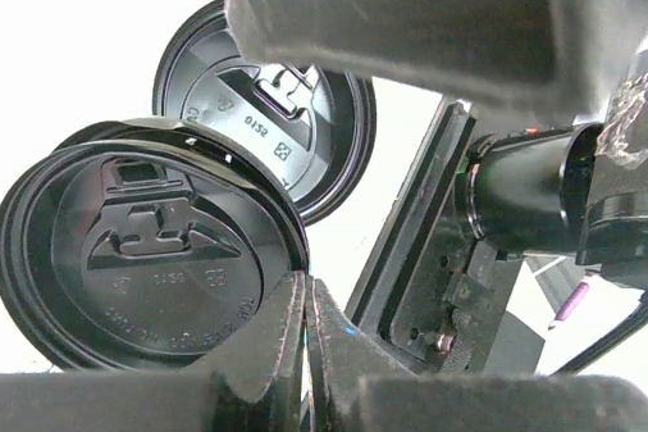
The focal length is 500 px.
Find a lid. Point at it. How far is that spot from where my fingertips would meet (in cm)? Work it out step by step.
Where the fingertips would meet: pixel (305, 287), depth ≈ 14.9 cm
Lid: pixel (307, 119), depth ≈ 21.2 cm
Forward = object depth − fingertip depth = 21.2 − 14.9 = 6.3 cm
Right of the fingertips ≈ 0.0 cm
Down from the fingertips ≈ -6.3 cm
Straight-line distance = √(forward² + right² + down²) = √(6.3² + 0.0² + (-6.3)²) = 8.9 cm
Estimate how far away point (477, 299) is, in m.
0.265
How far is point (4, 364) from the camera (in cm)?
16.8
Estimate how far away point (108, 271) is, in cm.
15.1
